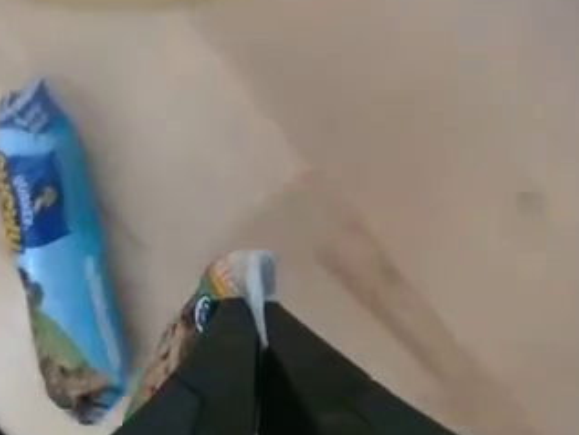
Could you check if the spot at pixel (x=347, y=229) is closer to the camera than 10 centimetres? No
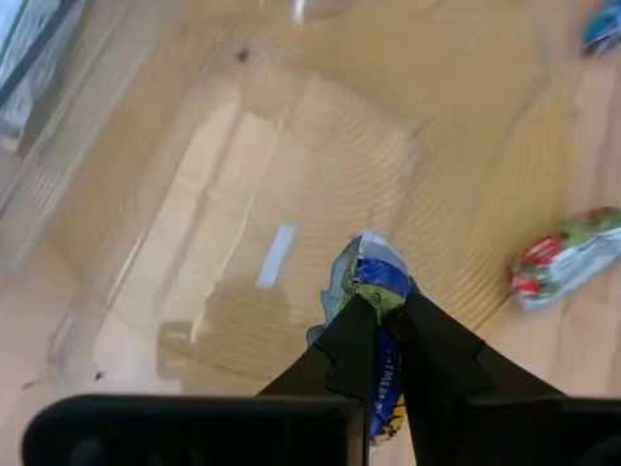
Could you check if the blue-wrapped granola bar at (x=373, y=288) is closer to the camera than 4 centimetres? No
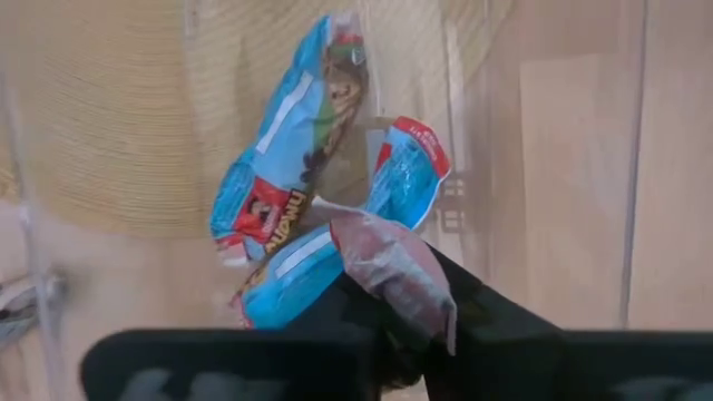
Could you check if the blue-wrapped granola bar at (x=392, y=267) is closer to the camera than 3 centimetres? No
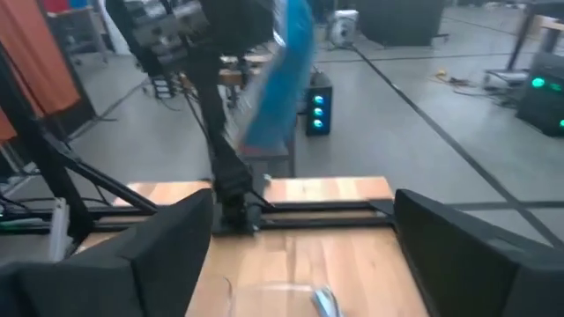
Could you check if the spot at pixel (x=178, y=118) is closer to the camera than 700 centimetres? Yes
